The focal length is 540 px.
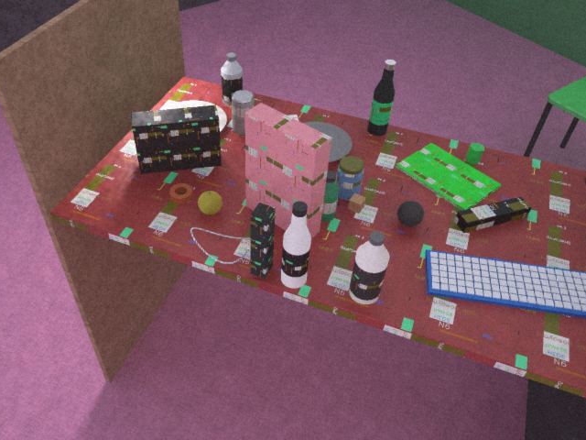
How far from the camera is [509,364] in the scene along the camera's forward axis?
44.90 inches

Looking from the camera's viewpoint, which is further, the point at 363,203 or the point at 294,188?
the point at 363,203

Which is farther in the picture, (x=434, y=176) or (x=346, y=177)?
(x=434, y=176)

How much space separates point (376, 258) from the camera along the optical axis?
3.700 feet

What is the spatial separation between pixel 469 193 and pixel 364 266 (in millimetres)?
509

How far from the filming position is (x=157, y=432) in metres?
1.870

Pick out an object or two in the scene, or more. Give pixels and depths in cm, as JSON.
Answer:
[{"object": "book", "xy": [448, 176], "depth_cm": 154.1}, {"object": "jar", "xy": [350, 177], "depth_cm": 139.8}, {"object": "bottle", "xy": [369, 269], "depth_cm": 114.0}]

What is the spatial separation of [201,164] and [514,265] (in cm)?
84.6

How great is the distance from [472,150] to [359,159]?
0.372 metres

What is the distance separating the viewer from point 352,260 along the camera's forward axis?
131.2 cm

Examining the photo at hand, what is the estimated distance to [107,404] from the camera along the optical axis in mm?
1928

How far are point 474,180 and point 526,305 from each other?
42.7 centimetres

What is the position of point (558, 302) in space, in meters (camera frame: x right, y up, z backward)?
(0.589, -0.182, -1.239)

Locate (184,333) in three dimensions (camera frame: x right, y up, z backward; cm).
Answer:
(-43.6, -45.4, -215.8)

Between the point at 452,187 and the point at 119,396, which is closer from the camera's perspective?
the point at 452,187

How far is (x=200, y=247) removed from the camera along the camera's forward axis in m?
1.309

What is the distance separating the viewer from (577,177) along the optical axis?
158.1cm

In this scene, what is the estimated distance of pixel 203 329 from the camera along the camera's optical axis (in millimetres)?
2176
